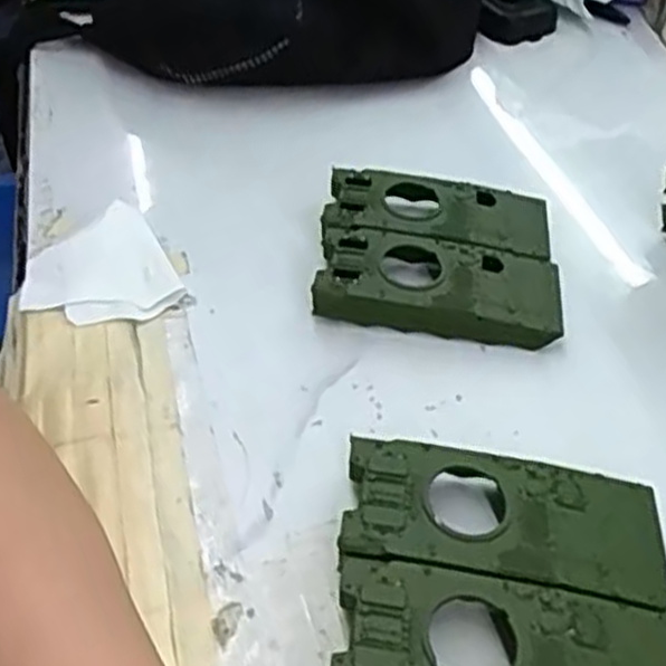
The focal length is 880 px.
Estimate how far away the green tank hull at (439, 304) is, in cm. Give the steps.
Edges: (314, 278), (563, 319)
True span ≈ 11.1 cm
Apparent span = √((563 − 314)² + (319 − 278)²) = 252 px
Depth = focal length × true span / apparent span = 880 × 11.1 / 252 = 38.8 cm
